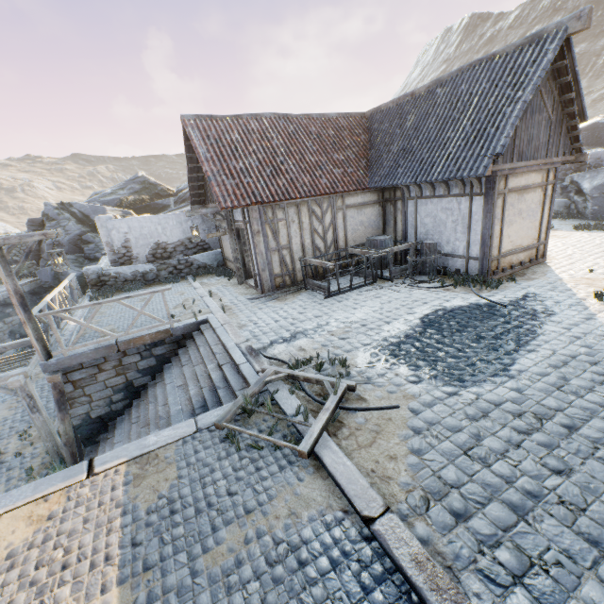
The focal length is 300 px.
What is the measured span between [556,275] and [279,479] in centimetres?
953

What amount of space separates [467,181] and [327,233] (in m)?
4.46

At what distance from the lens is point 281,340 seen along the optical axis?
6906 millimetres

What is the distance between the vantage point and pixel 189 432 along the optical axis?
4.45m

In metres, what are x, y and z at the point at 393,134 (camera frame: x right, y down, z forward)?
(3.33, -6.12, 11.03)

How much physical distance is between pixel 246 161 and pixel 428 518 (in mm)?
10231

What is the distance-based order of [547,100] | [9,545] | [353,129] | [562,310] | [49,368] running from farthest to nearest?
[353,129] > [547,100] > [49,368] > [562,310] > [9,545]

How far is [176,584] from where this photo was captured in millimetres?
2684

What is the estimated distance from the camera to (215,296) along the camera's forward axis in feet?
35.5

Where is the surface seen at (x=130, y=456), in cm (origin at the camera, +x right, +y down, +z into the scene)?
(-236, 212, 416)

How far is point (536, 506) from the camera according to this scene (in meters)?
2.90

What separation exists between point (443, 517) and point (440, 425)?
1.26 metres

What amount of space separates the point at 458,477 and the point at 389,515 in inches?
36.7

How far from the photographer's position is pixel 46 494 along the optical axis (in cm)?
374

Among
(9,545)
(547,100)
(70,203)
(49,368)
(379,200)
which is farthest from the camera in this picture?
(70,203)

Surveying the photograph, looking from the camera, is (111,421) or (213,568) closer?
(213,568)

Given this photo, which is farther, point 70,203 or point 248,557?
point 70,203

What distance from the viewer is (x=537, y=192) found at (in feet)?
29.1

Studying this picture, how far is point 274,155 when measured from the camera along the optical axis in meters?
10.4

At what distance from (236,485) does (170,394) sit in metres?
4.50

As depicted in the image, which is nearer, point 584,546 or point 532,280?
point 584,546

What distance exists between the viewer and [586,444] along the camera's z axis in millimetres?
3455

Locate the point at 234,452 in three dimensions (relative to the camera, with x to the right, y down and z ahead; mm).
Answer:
(-898, 2003, 4020)
